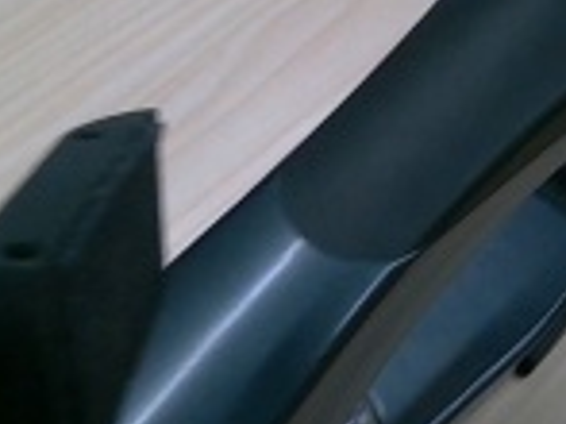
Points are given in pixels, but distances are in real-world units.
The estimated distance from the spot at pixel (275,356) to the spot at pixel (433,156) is 42 millimeters.
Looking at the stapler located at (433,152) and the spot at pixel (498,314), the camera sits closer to the stapler located at (433,152).
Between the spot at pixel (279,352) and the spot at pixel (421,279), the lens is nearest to the spot at pixel (279,352).
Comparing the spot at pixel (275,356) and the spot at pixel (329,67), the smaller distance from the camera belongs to the spot at pixel (275,356).
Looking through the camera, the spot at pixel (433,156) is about 128 millimeters away.
